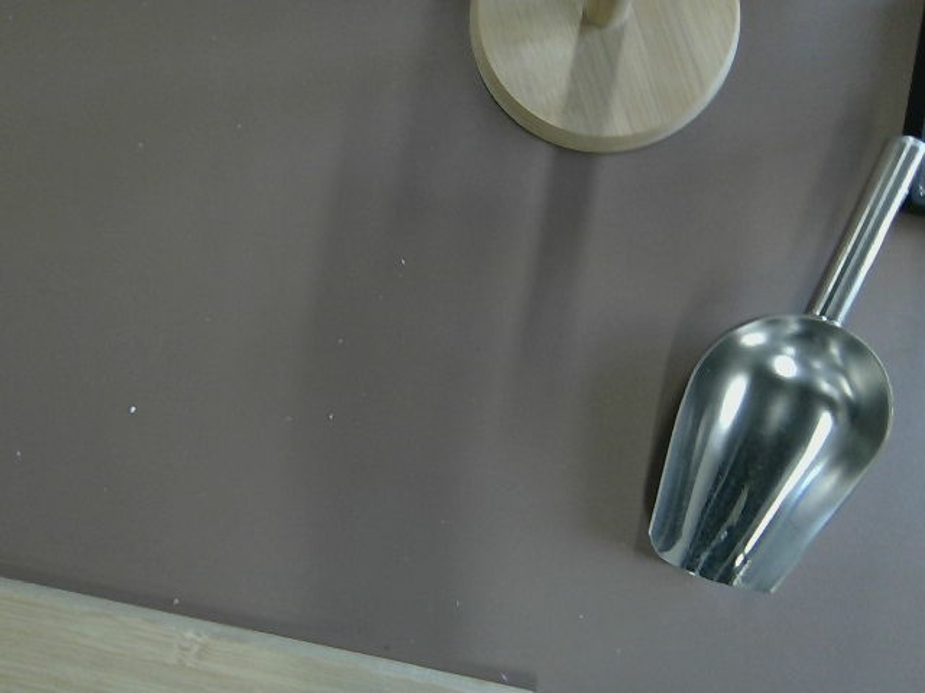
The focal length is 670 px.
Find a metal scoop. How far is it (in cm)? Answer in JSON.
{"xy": [765, 448], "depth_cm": 34.1}
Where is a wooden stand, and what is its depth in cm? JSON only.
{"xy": [603, 65], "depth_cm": 37.3}
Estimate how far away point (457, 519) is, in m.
0.37
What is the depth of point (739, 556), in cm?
34.5
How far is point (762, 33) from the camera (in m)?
0.38
